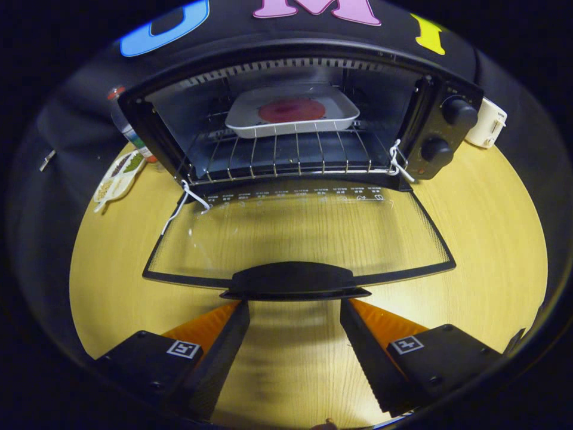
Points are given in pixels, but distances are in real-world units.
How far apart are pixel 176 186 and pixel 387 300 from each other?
347 millimetres

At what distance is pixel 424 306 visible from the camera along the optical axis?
136 mm

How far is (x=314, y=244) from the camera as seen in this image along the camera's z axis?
0.196m

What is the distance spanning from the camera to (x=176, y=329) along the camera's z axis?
8.2 cm

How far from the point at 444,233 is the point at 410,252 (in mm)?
67

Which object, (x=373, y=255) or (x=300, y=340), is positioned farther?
(x=373, y=255)

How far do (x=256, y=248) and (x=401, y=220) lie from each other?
173 millimetres

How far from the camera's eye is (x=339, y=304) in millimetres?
157

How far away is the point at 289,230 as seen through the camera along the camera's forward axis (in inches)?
8.23

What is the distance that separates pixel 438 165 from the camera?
172mm

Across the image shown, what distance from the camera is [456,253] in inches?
6.39

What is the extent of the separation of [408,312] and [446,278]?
0.228 ft

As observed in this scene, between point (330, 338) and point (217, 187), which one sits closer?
point (330, 338)

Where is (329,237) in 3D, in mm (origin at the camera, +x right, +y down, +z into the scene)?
(46, 27, 199)

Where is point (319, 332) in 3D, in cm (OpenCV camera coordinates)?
(2.8, 12.2, 14.1)

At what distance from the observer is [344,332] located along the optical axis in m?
0.138
